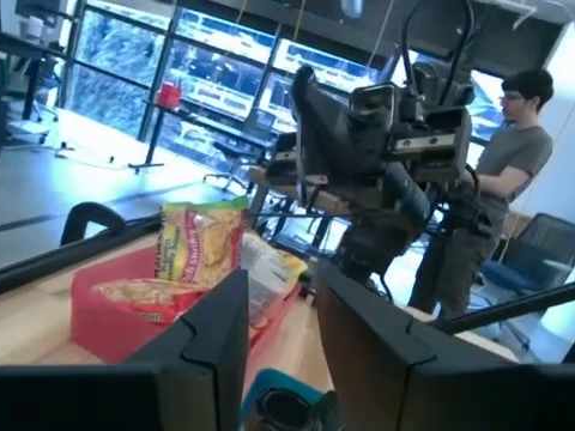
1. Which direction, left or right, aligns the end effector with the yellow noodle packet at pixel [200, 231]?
left
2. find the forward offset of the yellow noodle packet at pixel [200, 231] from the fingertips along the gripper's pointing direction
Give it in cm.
32.0 centimeters
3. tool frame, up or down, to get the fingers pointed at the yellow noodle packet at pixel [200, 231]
down
